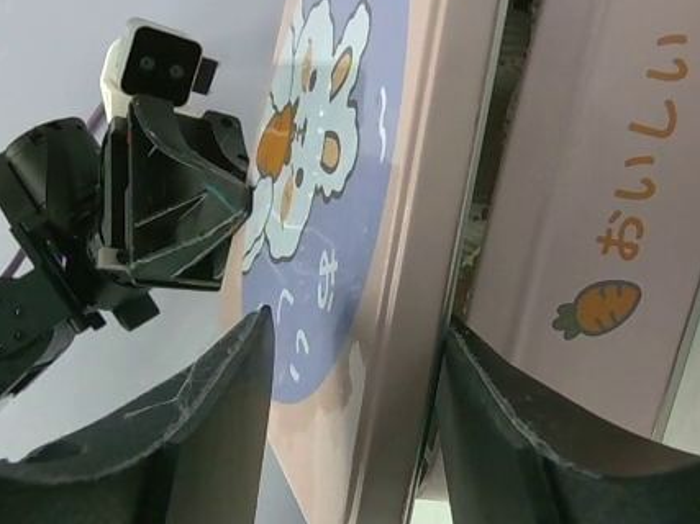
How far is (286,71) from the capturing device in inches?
9.74

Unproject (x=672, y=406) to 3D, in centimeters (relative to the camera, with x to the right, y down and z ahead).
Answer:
(8.1, 3.6, 15.9)

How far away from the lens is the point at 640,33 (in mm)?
135

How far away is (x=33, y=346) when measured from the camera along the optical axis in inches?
15.07

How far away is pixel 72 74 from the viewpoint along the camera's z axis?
0.481m

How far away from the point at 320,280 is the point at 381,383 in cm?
4.7

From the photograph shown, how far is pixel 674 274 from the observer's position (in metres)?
0.147

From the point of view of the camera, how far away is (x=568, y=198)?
139 mm

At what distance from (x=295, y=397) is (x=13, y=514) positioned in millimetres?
134

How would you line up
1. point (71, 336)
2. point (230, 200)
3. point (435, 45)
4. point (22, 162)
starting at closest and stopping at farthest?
1. point (435, 45)
2. point (230, 200)
3. point (22, 162)
4. point (71, 336)

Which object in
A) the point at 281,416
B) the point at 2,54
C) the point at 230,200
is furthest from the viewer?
the point at 2,54

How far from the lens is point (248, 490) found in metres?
0.117

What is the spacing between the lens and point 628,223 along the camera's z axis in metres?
0.142

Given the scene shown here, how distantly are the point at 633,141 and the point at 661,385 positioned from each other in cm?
6.1

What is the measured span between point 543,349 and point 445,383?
0.098 ft

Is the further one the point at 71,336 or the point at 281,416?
the point at 71,336

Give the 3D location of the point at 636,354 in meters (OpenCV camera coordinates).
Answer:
(0.068, 0.022, 0.152)

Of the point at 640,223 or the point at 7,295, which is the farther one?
the point at 7,295

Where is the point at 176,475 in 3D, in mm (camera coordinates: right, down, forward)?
(-20, 24, 73)

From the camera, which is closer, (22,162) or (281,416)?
(281,416)

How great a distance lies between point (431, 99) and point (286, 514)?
0.614 meters

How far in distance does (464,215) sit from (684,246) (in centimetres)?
5.9

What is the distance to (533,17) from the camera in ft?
0.450
